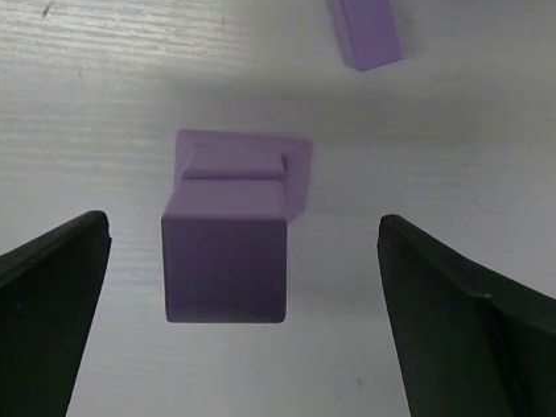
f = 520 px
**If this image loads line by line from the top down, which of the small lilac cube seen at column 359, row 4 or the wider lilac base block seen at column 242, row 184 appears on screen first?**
The small lilac cube

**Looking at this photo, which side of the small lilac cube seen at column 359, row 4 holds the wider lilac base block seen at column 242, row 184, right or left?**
Left

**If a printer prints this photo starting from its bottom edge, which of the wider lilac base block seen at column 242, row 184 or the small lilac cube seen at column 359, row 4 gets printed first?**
The wider lilac base block

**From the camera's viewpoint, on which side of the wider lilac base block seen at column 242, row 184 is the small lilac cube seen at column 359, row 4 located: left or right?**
Right

